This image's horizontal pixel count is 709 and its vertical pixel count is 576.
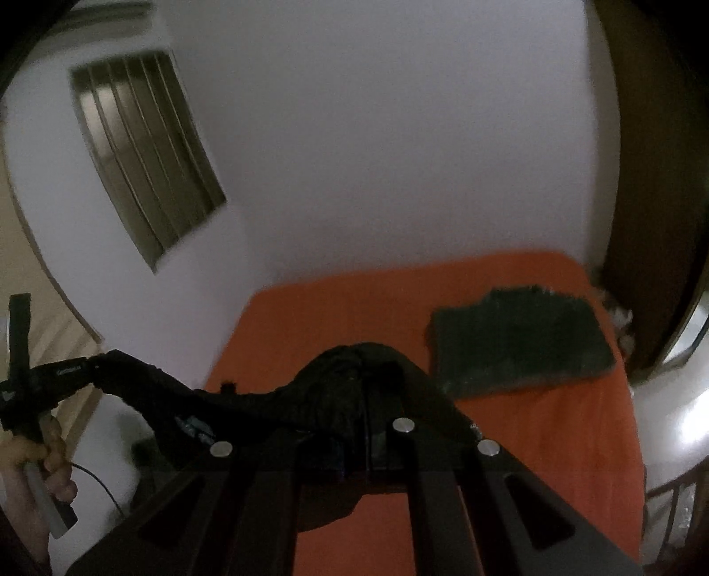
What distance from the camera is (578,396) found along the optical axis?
0.504 metres

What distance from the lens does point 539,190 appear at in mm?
919

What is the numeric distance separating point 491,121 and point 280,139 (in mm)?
851

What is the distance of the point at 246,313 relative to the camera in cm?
121.5

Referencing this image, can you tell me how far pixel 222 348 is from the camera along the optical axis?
45.38 inches

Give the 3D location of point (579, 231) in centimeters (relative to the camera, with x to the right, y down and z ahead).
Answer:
(111.1, -32.9, 98.0)

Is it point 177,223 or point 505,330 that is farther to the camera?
point 177,223

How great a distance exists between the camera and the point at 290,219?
4.043 feet

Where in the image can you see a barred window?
(142, 151)

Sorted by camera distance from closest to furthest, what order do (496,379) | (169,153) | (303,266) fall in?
1. (496,379)
2. (169,153)
3. (303,266)

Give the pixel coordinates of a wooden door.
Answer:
(656, 222)

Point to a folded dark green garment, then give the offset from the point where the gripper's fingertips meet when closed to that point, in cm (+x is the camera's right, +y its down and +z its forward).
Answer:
(519,341), offset (45.6, 8.5, 52.5)

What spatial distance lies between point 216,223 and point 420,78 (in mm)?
1089

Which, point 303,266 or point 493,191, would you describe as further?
point 303,266

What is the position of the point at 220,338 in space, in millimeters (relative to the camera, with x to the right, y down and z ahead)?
(-624, 189, 1149)

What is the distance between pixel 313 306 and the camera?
43.44 inches

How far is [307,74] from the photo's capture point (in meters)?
0.772

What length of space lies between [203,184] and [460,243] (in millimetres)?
1227

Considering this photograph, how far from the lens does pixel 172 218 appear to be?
923mm

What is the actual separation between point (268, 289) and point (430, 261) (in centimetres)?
80.3
